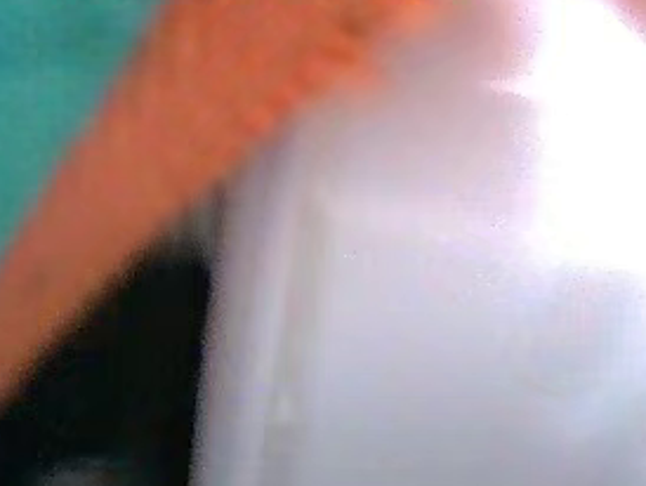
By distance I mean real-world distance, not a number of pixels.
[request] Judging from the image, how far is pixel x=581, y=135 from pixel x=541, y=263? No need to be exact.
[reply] As the crow flies, pixel x=581, y=135 to pixel x=541, y=263 is 1 cm.
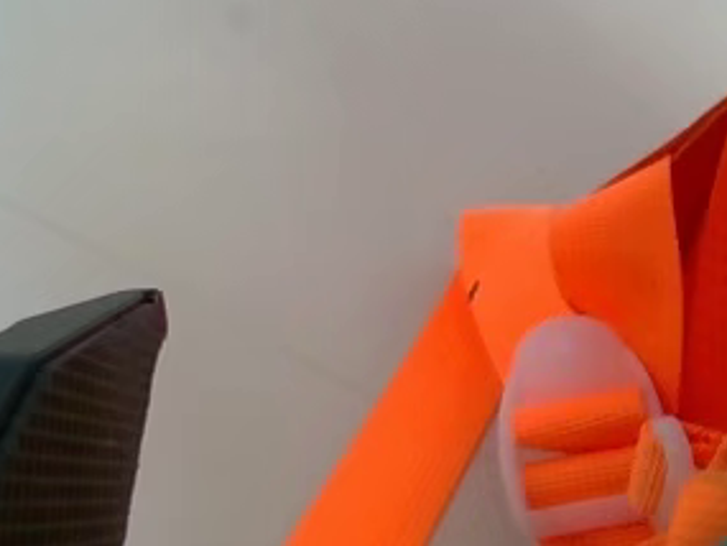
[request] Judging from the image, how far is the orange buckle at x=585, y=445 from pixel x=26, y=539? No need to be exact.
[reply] As the crow flies, the orange buckle at x=585, y=445 to pixel x=26, y=539 is 12 cm.
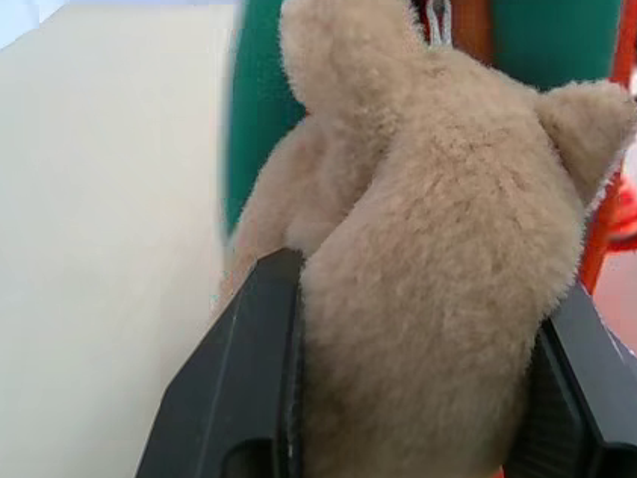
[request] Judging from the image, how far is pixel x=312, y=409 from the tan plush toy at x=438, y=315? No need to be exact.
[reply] As the crow flies, pixel x=312, y=409 to the tan plush toy at x=438, y=315 is 2 cm.
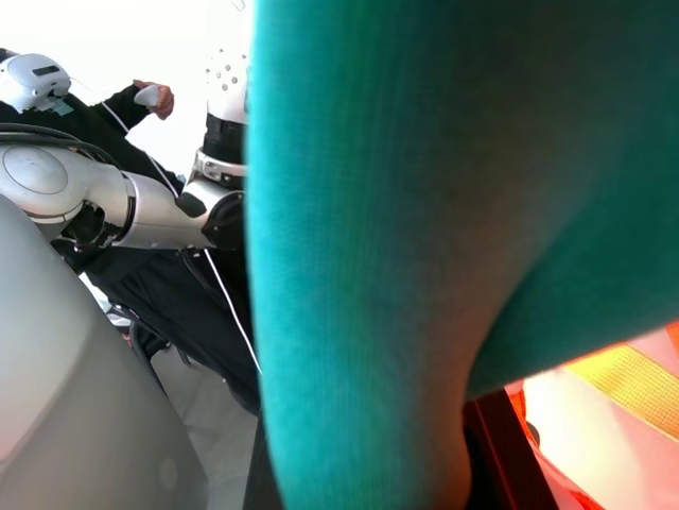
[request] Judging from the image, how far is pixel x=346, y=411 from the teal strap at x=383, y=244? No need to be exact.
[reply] As the crow flies, pixel x=346, y=411 to the teal strap at x=383, y=244 is 2 cm.
